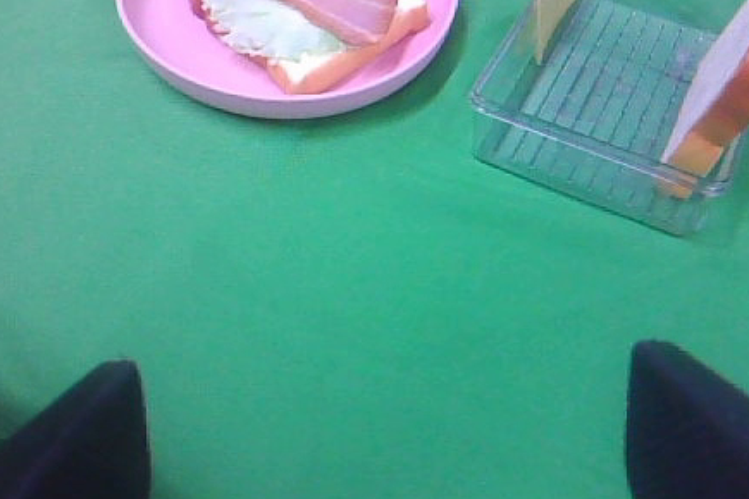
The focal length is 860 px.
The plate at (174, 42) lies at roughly 51 centimeters from the camera.
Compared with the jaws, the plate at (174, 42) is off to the left.
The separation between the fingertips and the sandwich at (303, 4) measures 41 centimeters.
